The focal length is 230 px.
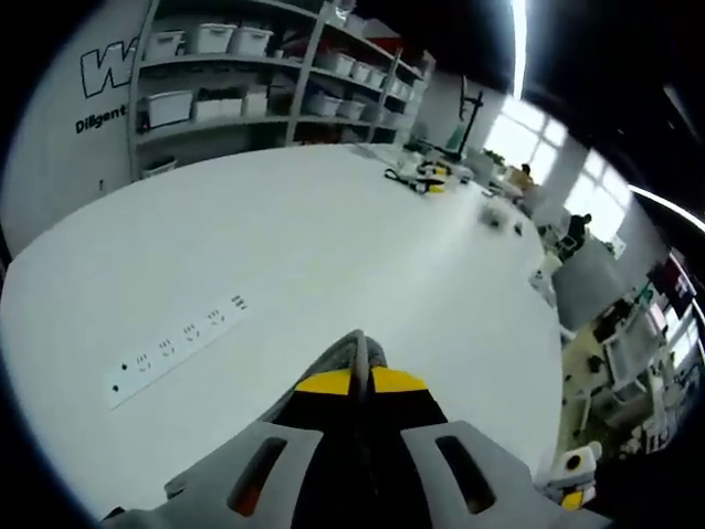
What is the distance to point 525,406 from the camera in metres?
0.26

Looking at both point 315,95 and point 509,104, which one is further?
point 509,104

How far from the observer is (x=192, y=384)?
0.20 metres

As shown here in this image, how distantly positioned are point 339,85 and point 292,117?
4.941ft

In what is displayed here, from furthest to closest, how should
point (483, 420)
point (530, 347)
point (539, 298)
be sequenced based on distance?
point (539, 298) > point (530, 347) > point (483, 420)

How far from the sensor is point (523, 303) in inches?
19.28

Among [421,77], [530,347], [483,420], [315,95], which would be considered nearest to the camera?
[483,420]

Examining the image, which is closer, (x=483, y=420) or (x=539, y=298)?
(x=483, y=420)

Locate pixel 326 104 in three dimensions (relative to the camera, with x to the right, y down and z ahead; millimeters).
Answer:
(-305, -1831, 2216)

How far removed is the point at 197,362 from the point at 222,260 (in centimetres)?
18.3

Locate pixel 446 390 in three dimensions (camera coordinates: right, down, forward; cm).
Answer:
(13.2, 17.8, 27.7)

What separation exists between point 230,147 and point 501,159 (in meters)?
4.04

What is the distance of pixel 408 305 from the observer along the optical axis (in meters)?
0.39

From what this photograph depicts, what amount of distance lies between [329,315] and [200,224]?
0.32 m

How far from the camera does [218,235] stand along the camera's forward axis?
1.268 feet

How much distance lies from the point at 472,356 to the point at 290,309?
301mm

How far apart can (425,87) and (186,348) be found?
491.4 cm

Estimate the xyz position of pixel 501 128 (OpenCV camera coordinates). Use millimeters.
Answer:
(3271, -3010, 3751)

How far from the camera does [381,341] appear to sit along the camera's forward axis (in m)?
0.32

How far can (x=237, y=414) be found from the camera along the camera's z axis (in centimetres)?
19.1

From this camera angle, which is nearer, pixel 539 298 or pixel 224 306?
pixel 224 306

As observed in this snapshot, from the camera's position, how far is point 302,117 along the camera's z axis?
200.8cm

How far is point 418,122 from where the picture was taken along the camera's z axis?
4523 mm
